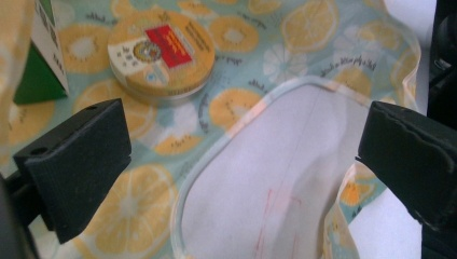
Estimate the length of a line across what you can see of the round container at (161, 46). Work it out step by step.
Real span ≈ 6.7 cm
Edge pixels: (109, 55), (213, 55)
Apparent span = 213 - 109 = 104 px
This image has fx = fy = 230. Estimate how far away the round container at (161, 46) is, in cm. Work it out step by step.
Depth = focal length * real span / apparent span = 230 * 6.7 / 104 = 14.8 cm
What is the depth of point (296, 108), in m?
0.190
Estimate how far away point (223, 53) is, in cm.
19.1
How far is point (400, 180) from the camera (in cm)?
7.2
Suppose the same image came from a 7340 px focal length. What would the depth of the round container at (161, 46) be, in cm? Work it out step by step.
Depth = focal length * real span / apparent span = 7340 * 6.7 / 104 = 472.9 cm
